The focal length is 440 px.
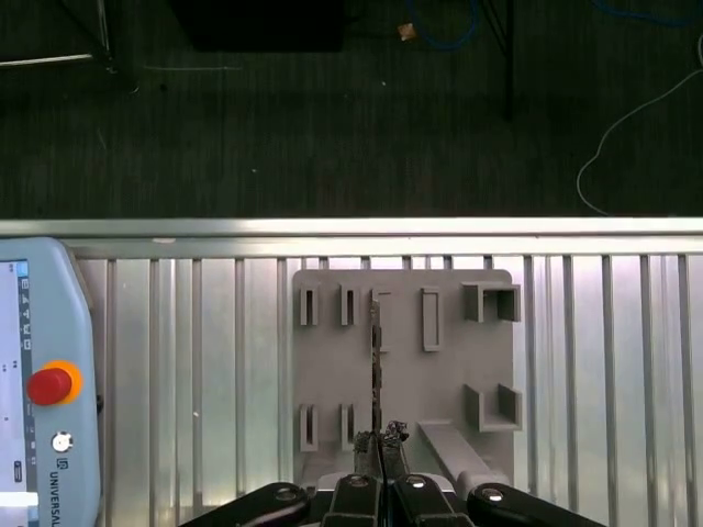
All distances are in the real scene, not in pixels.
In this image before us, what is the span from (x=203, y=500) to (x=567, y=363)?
0.369 metres

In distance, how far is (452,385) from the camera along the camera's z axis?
0.409 m

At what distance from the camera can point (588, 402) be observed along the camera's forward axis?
1.379 ft

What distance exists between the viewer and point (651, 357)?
0.425m

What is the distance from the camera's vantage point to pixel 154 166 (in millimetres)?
1228

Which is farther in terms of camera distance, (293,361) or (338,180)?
(338,180)

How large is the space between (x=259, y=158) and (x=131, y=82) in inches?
16.81

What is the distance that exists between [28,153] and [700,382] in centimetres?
154.4

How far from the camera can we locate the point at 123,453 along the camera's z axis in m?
0.399

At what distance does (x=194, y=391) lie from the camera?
1.327 feet

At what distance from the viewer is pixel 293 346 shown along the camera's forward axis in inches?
15.92

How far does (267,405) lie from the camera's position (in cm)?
40.7

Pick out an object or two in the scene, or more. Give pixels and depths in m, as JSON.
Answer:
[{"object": "teach pendant", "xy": [45, 383], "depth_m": 0.342}, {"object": "slatted aluminium table", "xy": [614, 363], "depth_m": 0.423}, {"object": "grey fixture plate", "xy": [450, 372], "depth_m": 0.409}]

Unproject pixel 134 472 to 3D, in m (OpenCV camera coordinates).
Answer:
(-0.200, 0.189, 0.399)

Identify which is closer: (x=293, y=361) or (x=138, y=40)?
(x=293, y=361)

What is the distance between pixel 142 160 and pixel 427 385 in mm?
1133

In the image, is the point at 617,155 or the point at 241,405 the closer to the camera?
the point at 241,405

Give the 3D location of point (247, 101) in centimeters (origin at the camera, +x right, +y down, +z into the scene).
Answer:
(-29.4, -48.3, 124.7)
